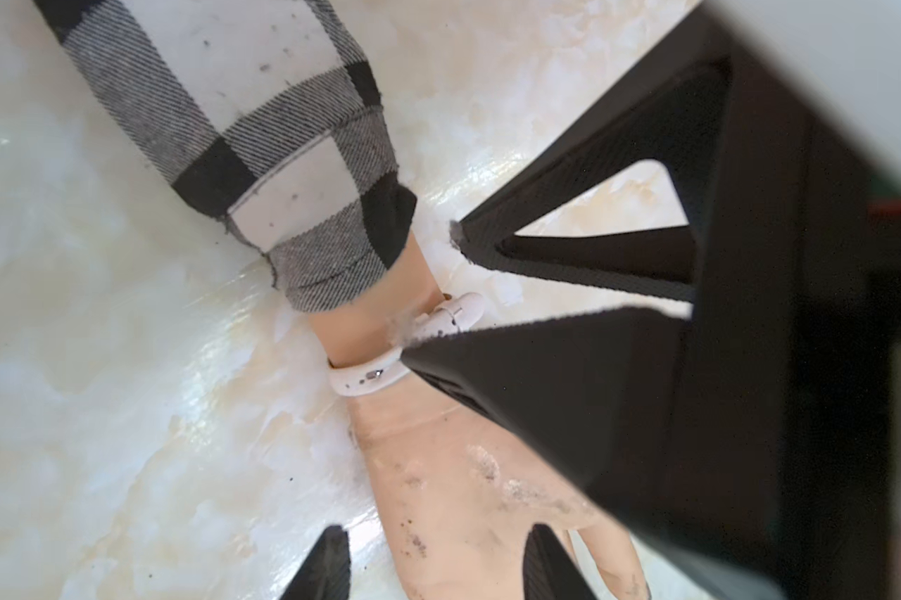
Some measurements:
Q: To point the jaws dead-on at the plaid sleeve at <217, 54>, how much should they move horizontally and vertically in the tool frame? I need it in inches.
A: Left 2.2 in, up 3.2 in
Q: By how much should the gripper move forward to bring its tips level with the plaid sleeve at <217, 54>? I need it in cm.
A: 6.6 cm
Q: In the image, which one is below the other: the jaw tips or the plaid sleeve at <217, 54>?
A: The jaw tips
